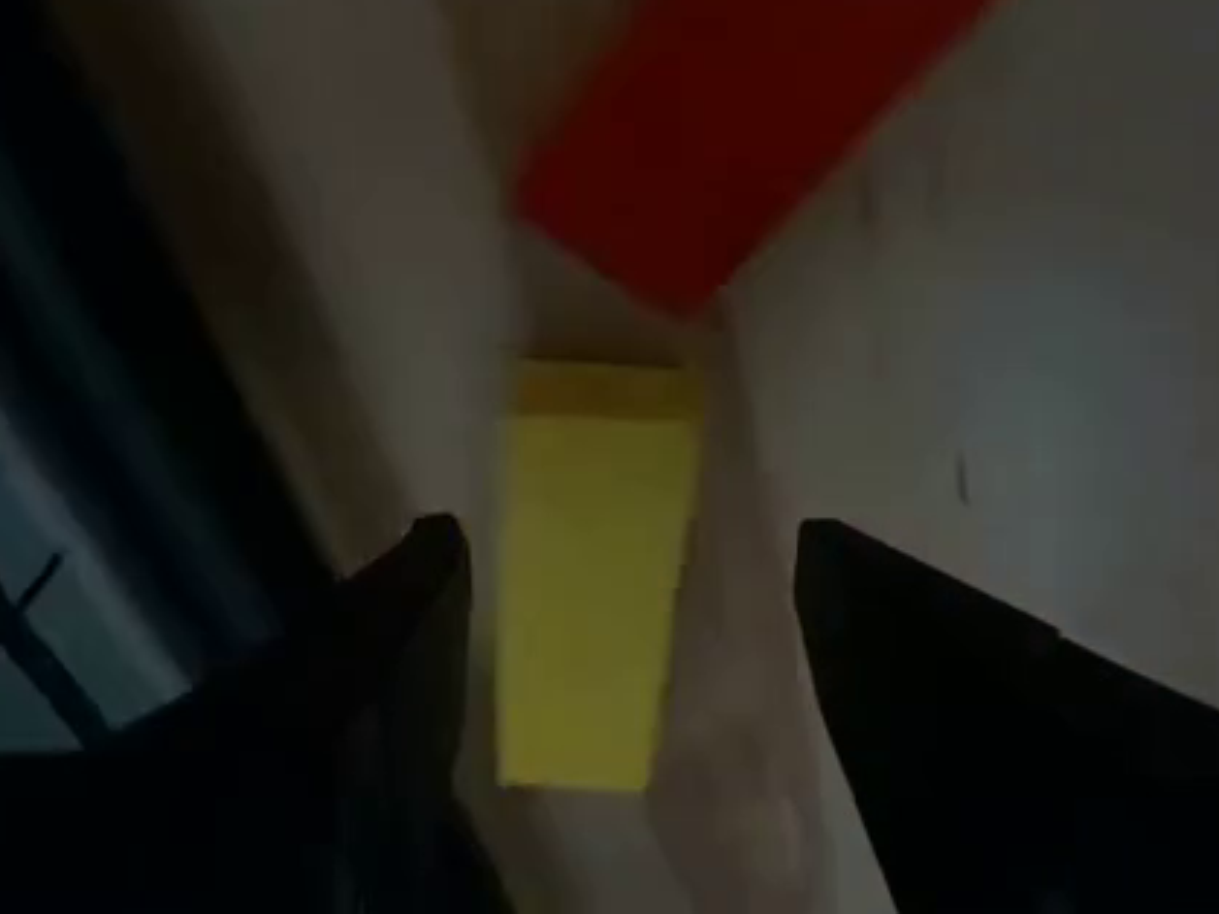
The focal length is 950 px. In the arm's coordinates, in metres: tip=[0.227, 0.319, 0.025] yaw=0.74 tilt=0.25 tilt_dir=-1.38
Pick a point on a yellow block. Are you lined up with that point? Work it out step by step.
Yellow block: at (589, 574)
Going straight down, the gripper lands at: (662, 509)
Gap right in the picture ≈ -0.009 m
Gap up in the picture ≈ -0.010 m
Picture right, in the arm's axes = (cos(yaw), sin(yaw)) = (cos(0.74), sin(0.74)) = (0.738, 0.674)
Picture up, in the arm's axes = (-sin(yaw), cos(yaw)) = (-0.674, 0.738)
Move = gap right × picture right + gap up × picture up = -0.009 × (0.738, 0.674) + (-0.010) × (-0.674, 0.738) = (0.000, -0.013) m
Target = tip + move = (0.227, 0.319) + (0.000, -0.013) = (0.227, 0.306) m
Length of the move = √(0.000² + (-0.013)²) = 0.013 m
Lined up (within 0.02 m)? 0.013 < 0.02, so yes
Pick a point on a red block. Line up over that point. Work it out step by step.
Red block: at (784, 48)
Going straight down, the gripper lands at: (662, 509)
Gap right in the picture ≈ 0.009 m
Gap up in the picture ≈ 0.056 m
Picture right, in the arm's axes = (cos(yaw), sin(yaw)) = (cos(0.74), sin(0.74)) = (0.738, 0.674)
Picture up, in the arm's axes = (-sin(yaw), cos(yaw)) = (-0.674, 0.738)
Move = gap right × picture right + gap up × picture up = 0.009 × (0.738, 0.674) + 0.056 × (-0.674, 0.738) = (-0.031, 0.047) m
Target = tip + move = (0.227, 0.319) + (-0.031, 0.047) = (0.196, 0.366) m
Length of the move = √((-0.031)² + 0.047²) = 0.056 m
Already lined up (within 0.02 m)? 0.056 ≥ 0.02, so no
